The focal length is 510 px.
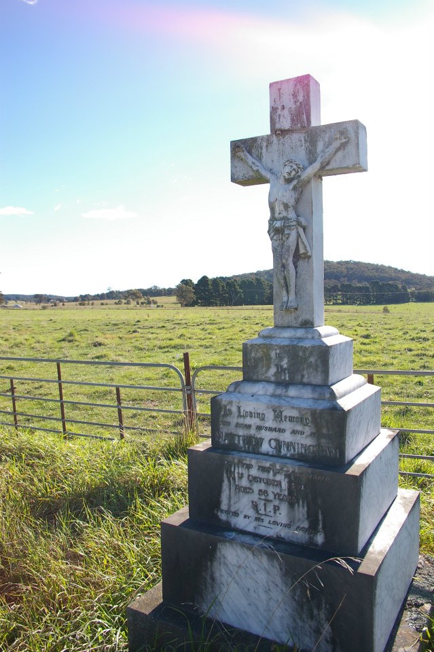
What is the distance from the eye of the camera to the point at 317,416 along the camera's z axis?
284 cm

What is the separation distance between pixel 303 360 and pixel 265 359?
0.87 feet

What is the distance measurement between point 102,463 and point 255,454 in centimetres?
263

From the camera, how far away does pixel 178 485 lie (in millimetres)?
4492

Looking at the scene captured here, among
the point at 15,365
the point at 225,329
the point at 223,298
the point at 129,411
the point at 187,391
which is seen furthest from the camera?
the point at 223,298

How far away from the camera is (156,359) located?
657 inches

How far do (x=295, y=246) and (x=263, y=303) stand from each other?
50.4m

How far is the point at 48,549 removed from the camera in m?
3.76

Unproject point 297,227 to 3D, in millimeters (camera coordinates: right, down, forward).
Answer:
(523, -636, 3285)

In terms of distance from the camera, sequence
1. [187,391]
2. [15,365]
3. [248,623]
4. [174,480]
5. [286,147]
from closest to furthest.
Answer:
[248,623]
[286,147]
[174,480]
[187,391]
[15,365]

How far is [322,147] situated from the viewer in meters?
3.28

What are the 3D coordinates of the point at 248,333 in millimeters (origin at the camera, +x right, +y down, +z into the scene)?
(1324, 302, 21500)

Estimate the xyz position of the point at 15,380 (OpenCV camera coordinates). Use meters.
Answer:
(-5.70, 1.55, 14.34)

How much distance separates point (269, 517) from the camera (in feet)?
9.65

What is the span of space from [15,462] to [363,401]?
4.40 metres

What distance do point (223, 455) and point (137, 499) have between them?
1543mm

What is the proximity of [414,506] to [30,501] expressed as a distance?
11.0 ft

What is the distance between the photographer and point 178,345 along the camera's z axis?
19.3 meters

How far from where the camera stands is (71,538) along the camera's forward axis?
13.1 ft

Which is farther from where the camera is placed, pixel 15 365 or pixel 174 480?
pixel 15 365

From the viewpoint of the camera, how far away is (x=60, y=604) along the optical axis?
3295 mm

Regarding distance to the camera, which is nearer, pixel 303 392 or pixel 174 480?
pixel 303 392
